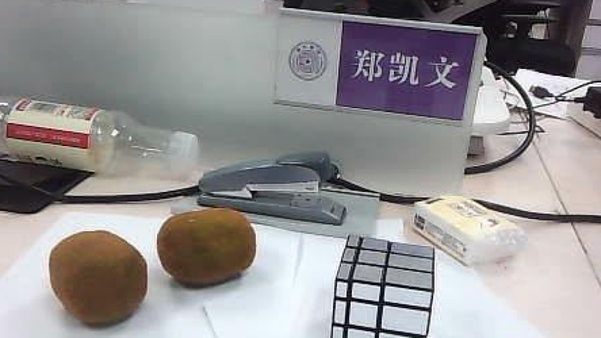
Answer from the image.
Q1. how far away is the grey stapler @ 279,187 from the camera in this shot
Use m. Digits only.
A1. 0.549

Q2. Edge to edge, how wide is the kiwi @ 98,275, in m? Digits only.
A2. 0.060

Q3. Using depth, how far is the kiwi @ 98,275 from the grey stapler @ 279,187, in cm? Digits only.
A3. 20.6

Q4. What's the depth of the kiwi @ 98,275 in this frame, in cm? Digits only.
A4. 38.3

